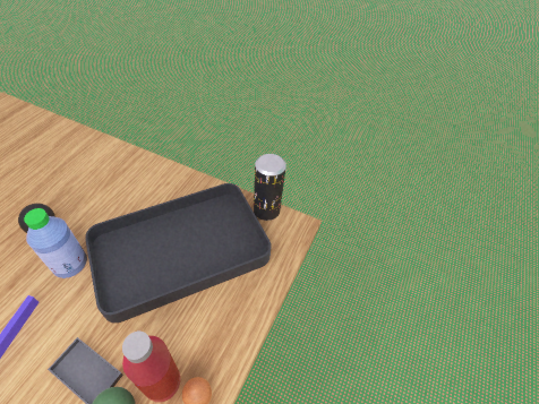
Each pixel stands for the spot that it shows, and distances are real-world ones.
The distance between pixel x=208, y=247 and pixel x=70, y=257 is 23 centimeters.
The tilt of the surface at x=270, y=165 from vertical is 89°.
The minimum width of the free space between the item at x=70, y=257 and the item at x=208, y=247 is 1 centimeter.
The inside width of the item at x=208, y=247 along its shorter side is 18 centimeters.
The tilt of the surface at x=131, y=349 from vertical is 90°.
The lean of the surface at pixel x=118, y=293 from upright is 90°.
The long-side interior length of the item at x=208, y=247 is 29 centimeters.
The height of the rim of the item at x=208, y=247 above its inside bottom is 3 centimeters.
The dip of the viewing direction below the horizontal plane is 50°.
